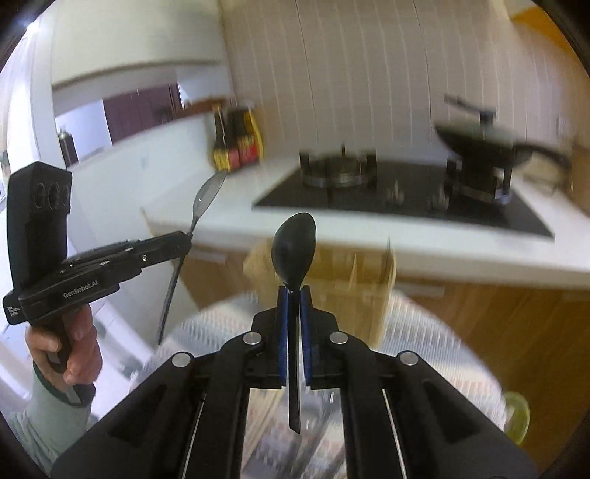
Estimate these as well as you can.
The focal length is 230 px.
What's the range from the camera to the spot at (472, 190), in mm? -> Estimated at 427 mm.
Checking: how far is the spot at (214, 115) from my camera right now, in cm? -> Roughly 69.6 cm.
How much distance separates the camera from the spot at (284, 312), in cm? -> Close to 9.5 cm.
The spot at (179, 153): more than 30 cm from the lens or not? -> Yes.
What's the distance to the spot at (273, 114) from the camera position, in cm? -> It's 85.6 cm away.
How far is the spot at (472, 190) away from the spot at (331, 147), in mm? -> Around 576 mm.
